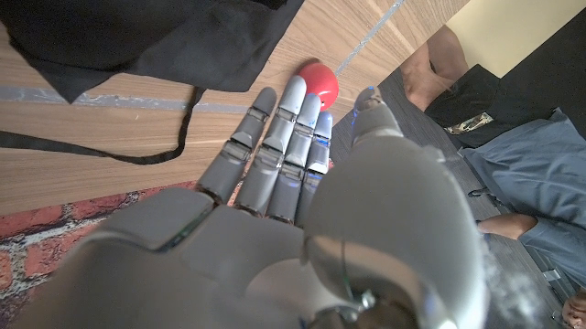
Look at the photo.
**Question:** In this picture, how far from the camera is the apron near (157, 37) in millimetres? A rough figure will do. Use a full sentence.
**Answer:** The apron near (157, 37) has a depth from the camera of 207 mm.

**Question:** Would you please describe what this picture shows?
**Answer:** A grey robotic hand reaches over a wood-grain surface towards a round red object, with a black strapped cloth on one side and someone's clothing and bare skin visible on the other.

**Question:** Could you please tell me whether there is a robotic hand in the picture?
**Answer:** Yes, there is a robotic hand in the picture.

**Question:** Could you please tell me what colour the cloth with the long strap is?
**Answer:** The cloth with the long strap is black.

